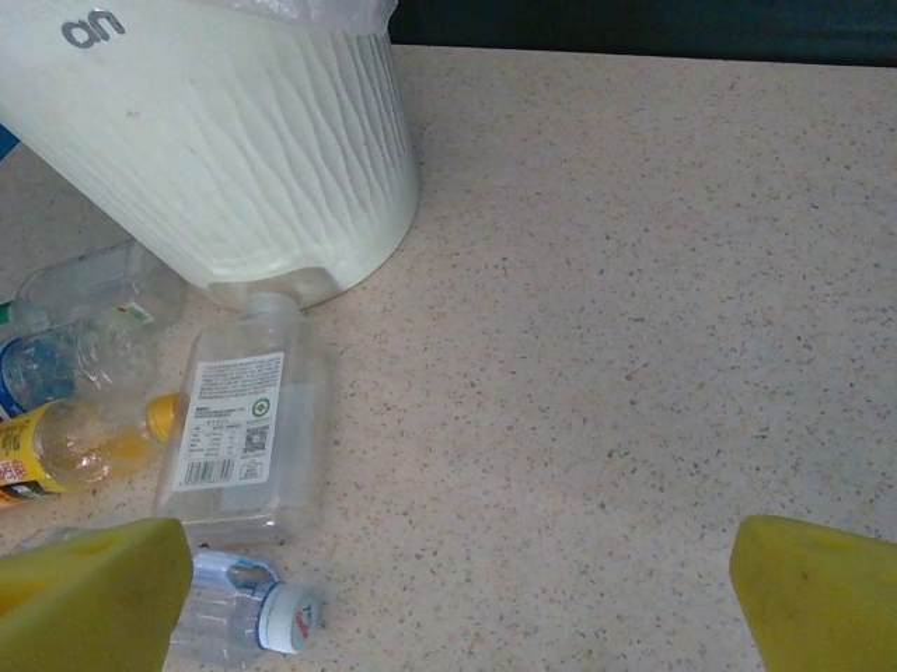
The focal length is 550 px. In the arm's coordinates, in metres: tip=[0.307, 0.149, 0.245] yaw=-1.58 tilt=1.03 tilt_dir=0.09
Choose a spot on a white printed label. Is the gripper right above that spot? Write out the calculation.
White printed label: pixel (245, 434)
Where the gripper would land: (532, 637)
Gap right in the image ≈ -0.156 m
Gap up in the image ≈ 0.106 m
Image right, in the arm's axes = (cos(yaw), sin(yaw)) = (cos(-1.58), sin(-1.58)) = (-0.009, -1.000)
Image up, in the arm's axes = (-sin(yaw), cos(yaw)) = (1.000, -0.009)
Move = gap right * image right + gap up * image up = -0.156 * (-0.009, -1.000) + 0.106 * (1.000, -0.009) = (0.107, 0.155) m
New position = tip + move = (0.307, 0.149) + (0.107, 0.155) = (0.414, 0.304) m
Length of the move = sqrt(0.107^2 + 0.155^2) = 0.188 m
Lined up (within 0.02 m)? 0.188 >= 0.02, so no
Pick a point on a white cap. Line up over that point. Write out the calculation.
White cap: pixel (289, 619)
Where the gripper would land: (532, 637)
Gap right in the image ≈ -0.119 m
Gap up in the image ≈ 0.008 m
Image right, in the arm's axes = (cos(yaw), sin(yaw)) = (cos(-1.58), sin(-1.58)) = (-0.009, -1.000)
Image up, in the arm's axes = (-sin(yaw), cos(yaw)) = (1.000, -0.009)
Move = gap right * image right + gap up * image up = -0.119 * (-0.009, -1.000) + 0.008 * (1.000, -0.009) = (0.009, 0.119) m
New position = tip + move = (0.307, 0.149) + (0.009, 0.119) = (0.316, 0.268) m
Length of the move = sqrt(0.009^2 + 0.119^2) = 0.119 m
Lined up to begin with (within 0.02 m)? 0.119 >= 0.02, so no
